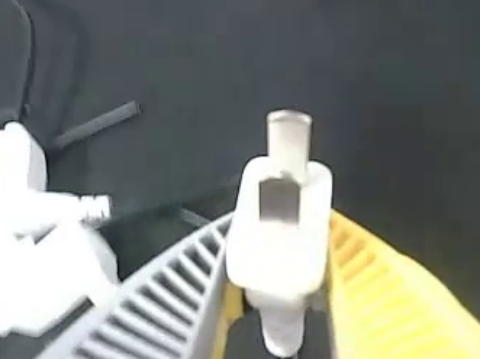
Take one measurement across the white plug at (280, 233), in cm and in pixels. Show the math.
Actual size: about 1.7 cm
Edges: (230, 228), (327, 238)
Size in the image = sqrt((327 - 230)^2 + (238 - 228)^2) = 98 px
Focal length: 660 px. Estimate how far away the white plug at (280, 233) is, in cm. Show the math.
Depth = focal length * actual size / size in the image = 660 * 1.7 / 98 = 11.4 cm
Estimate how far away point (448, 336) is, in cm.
9.3
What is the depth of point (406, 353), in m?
0.09
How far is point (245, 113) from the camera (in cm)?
34.1
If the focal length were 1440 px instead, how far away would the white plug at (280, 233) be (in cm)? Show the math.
Depth = focal length * actual size / size in the image = 1440 * 1.7 / 98 = 25.0 cm
